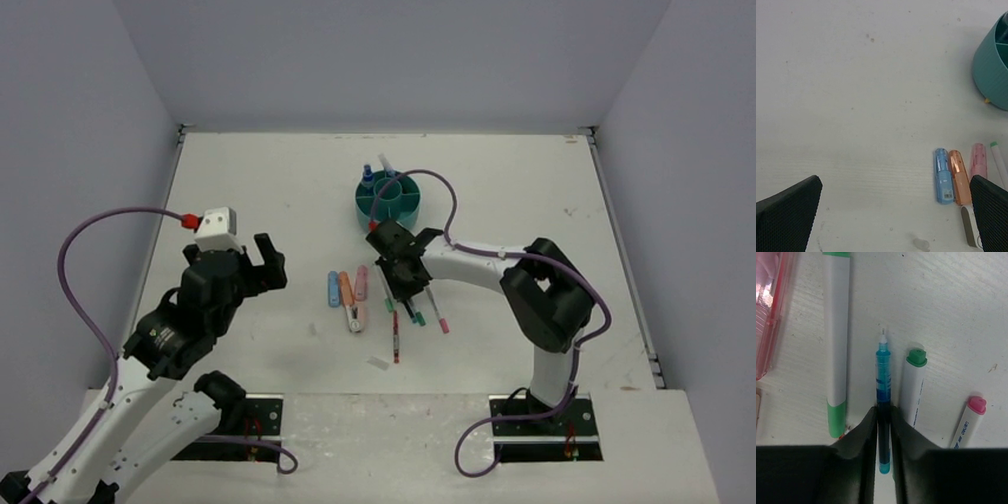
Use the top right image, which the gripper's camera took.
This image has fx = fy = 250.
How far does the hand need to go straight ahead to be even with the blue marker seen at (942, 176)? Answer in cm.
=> 14.2 cm
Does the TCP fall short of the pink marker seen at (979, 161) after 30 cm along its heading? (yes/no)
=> no
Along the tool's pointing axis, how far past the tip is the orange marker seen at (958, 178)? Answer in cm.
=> 14.3 cm
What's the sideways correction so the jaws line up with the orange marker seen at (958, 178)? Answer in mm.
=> right: 89 mm
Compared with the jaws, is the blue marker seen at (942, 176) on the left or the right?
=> right
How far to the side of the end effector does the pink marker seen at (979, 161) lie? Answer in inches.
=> right: 5.0 in
